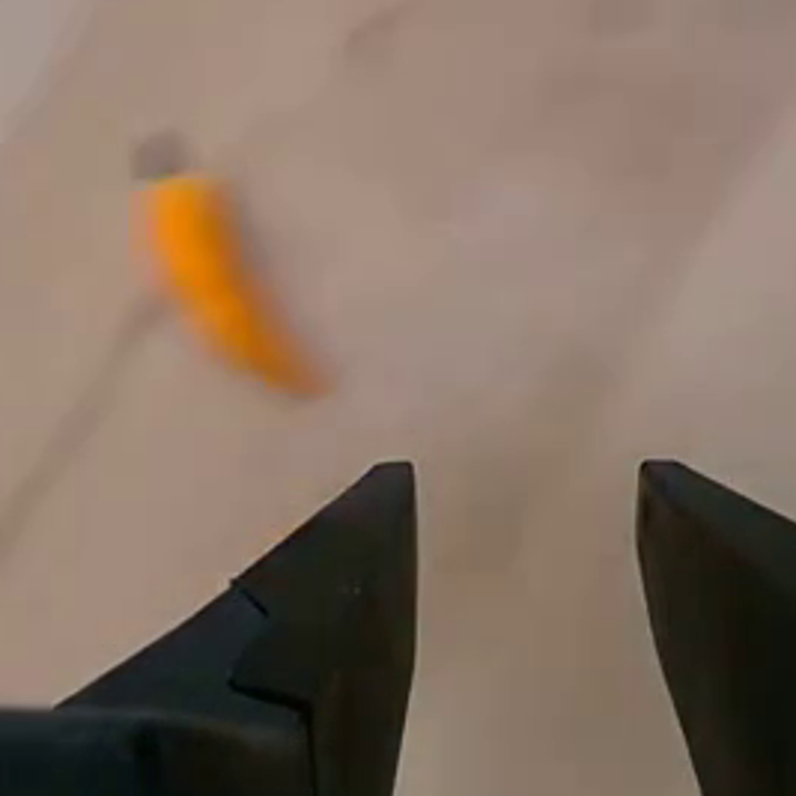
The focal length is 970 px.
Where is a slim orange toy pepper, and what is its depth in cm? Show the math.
Position in the image: (219, 284)
Edges: (143, 142), (275, 389)
Size in pixels = √((275 − 143)² + (389 − 142)²) = 280 px
True size ≈ 6.2 cm
Distance = focal length × true size / size in pixels = 970 × 6.2 / 280 = 21.5 cm
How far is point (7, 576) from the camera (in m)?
0.20
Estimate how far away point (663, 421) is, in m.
0.19
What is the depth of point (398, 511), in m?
0.09
